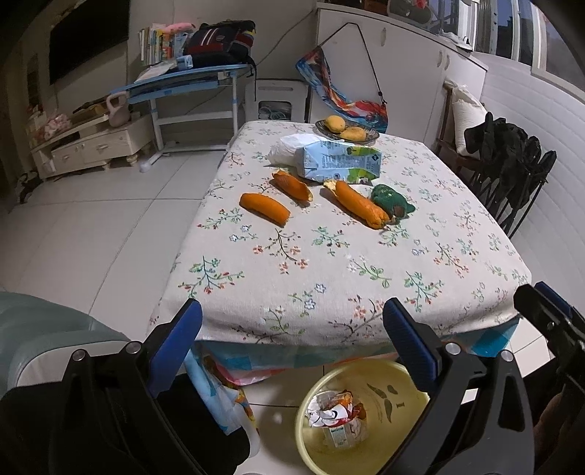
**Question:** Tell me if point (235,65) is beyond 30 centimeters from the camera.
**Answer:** Yes.

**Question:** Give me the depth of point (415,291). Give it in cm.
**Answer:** 18.9 centimeters.

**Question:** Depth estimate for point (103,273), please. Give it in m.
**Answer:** 0.654 meters.

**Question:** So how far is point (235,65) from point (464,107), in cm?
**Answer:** 130.8 centimeters.

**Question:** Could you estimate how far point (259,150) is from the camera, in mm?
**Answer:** 386 millimeters.

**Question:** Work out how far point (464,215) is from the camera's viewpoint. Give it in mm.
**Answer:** 292 millimeters.

